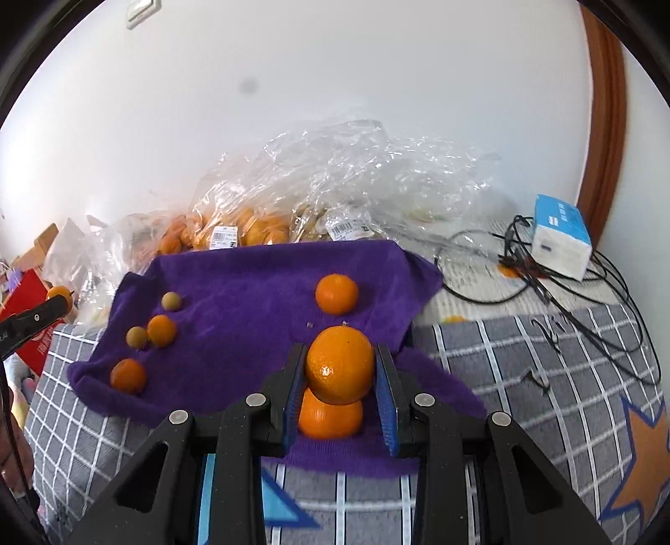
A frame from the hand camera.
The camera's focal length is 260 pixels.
**Am I right that the orange at <340, 356> is wider than 13mm? Answer in JSON.**
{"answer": true}

**Depth of the purple towel at <250, 303> from the viewer? I need it in mm. Answer in JSON.**
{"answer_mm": 264}

